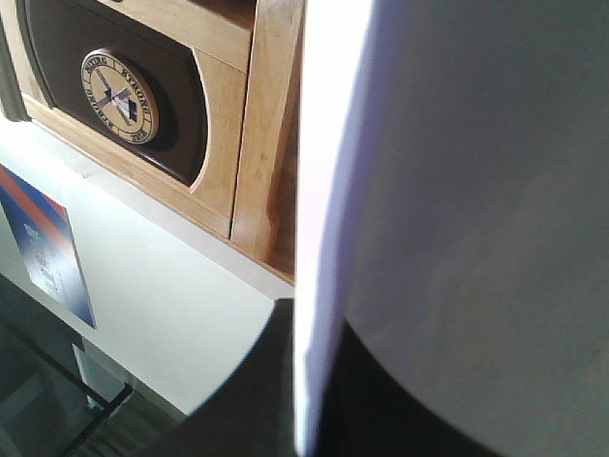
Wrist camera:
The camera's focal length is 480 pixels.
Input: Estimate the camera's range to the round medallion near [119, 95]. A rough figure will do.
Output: 30 inches.
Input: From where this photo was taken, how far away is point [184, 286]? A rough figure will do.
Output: 41 inches.
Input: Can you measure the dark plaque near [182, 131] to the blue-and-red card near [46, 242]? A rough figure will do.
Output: 31 inches.
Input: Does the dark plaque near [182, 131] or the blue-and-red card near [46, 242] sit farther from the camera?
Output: The blue-and-red card.
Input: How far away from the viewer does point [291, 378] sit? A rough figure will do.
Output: 3 inches.
